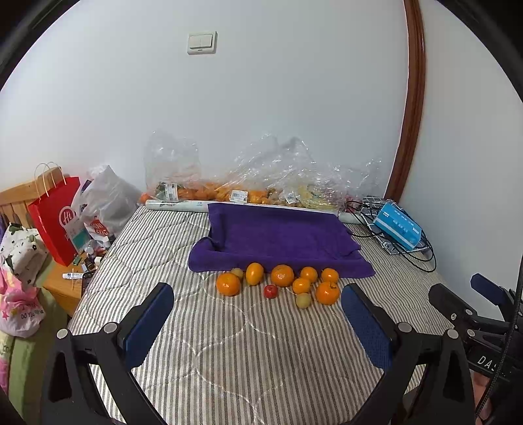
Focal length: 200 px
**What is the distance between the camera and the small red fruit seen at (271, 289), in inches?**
13.2 inches.

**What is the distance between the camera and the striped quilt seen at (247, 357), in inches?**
9.5 inches.

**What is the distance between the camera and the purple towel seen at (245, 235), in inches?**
19.1 inches.

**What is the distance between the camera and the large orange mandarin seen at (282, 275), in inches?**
13.9 inches.

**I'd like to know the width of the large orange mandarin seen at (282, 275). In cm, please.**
4.3 centimeters.

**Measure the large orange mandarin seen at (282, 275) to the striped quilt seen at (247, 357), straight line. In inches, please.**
6.3 inches.

